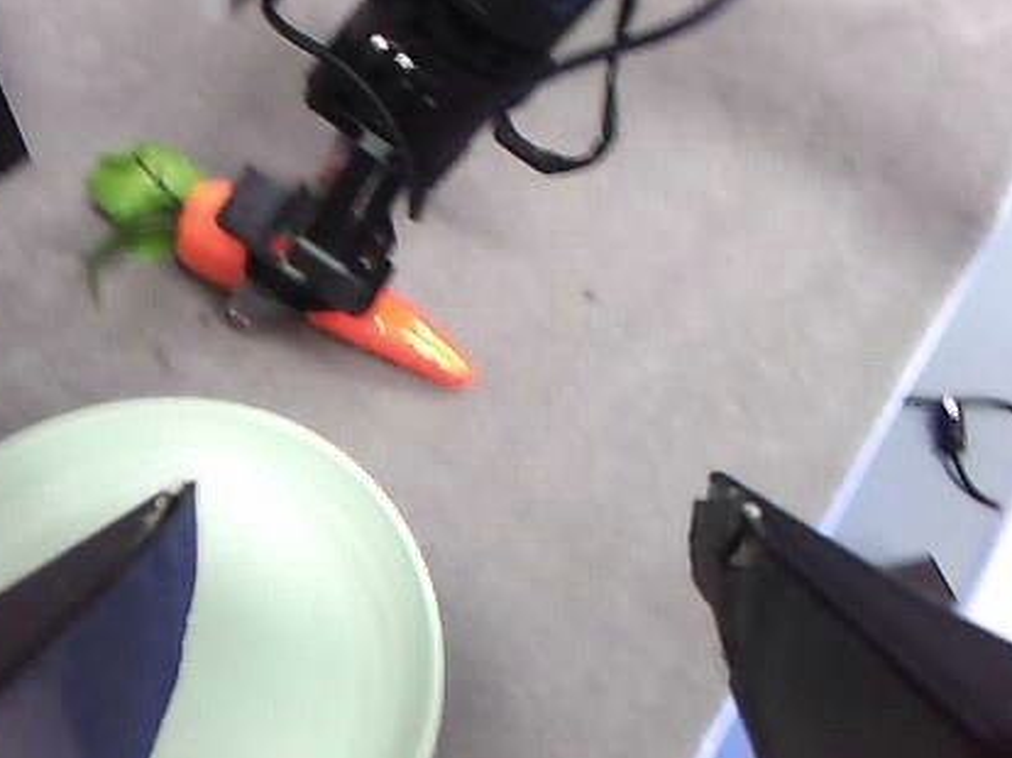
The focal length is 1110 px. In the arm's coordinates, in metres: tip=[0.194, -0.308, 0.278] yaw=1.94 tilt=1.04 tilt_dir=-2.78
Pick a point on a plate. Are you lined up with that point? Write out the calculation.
Plate: pixel (216, 632)
Spot straight below the gripper: below the image
Error right in the image ~ -0.077 m
Error up in the image ~ 0.089 m
Image right, in the arm's axes = (cos(yaw), sin(yaw)) = (cos(1.94), sin(1.94)) = (-0.361, 0.933)
Image up, in the arm's axes = (-sin(yaw), cos(yaw)) = (-0.933, -0.361)
Move = error right * image right + error up * image up = -0.077 * (-0.361, 0.933) + 0.089 * (-0.933, -0.361) = (-0.055, -0.104) m
Target = tip + move = (0.194, -0.308) + (-0.055, -0.104) = (0.139, -0.412) m
Distance to move = sqrt((-0.055)**2 + (-0.104)**2) = 0.118 m
Lined up (within 0.02 m)? 0.118 >= 0.02, so no
